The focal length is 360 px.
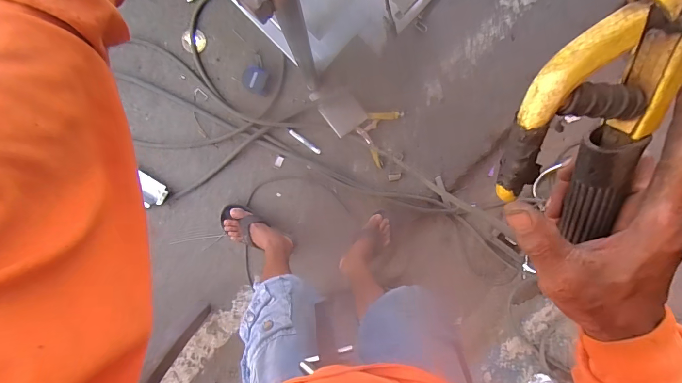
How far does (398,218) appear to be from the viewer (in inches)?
45.59

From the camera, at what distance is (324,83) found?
1036 millimetres

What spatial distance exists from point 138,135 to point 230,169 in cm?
28.7

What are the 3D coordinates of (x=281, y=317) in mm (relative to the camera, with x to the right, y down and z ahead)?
(-108, 228, 658)

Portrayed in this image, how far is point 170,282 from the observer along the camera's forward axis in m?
1.130

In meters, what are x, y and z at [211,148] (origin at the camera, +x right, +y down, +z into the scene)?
(-0.392, -0.130, 1.098)

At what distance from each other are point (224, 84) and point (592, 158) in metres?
1.040

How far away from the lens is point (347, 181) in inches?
44.03

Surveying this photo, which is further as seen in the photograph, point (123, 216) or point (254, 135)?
point (254, 135)

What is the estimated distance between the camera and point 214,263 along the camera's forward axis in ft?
3.701

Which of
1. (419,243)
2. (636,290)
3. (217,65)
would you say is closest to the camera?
(636,290)

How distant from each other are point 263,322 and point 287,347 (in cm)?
8.3

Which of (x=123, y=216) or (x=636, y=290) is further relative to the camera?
(x=123, y=216)

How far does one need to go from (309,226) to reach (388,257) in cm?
27.2

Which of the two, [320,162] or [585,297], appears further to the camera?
[320,162]

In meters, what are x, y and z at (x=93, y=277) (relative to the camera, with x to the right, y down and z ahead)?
(-0.141, 0.049, 0.207)

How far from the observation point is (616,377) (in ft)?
0.771

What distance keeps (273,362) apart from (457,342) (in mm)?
811

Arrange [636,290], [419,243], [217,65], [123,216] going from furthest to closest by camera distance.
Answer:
[419,243] → [217,65] → [123,216] → [636,290]

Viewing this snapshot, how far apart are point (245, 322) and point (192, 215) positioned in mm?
527

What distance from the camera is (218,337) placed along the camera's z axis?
1.162m

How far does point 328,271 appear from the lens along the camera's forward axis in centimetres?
116.1

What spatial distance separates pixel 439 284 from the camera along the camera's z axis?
1206mm
